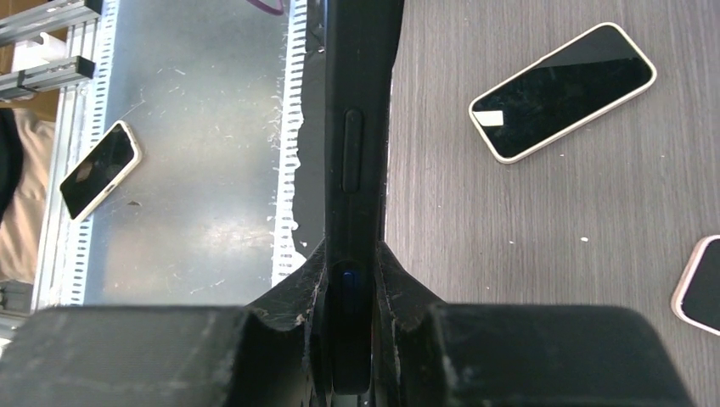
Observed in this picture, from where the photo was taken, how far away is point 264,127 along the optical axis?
470mm

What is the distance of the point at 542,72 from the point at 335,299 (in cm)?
34.8

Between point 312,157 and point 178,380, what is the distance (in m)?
0.42

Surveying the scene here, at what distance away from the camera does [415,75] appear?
0.41 metres

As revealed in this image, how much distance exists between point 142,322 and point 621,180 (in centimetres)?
39.0

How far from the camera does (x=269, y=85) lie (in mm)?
476

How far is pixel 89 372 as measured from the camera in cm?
3.0

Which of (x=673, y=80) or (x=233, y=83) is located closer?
(x=673, y=80)

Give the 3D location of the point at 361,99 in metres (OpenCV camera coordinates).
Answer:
(0.000, -0.022, 0.078)

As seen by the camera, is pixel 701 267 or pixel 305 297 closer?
pixel 305 297

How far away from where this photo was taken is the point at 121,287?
1.734ft

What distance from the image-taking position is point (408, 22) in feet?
1.38

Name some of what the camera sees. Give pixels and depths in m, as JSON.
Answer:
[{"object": "phone", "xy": [361, 127], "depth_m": 0.080}]

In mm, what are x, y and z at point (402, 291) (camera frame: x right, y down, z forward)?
(10, 21, 90)

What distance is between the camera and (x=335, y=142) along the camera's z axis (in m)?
0.08

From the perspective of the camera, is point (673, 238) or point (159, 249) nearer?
point (673, 238)

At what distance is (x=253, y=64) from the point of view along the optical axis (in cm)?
48.9

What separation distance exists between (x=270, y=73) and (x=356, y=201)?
44.1 cm
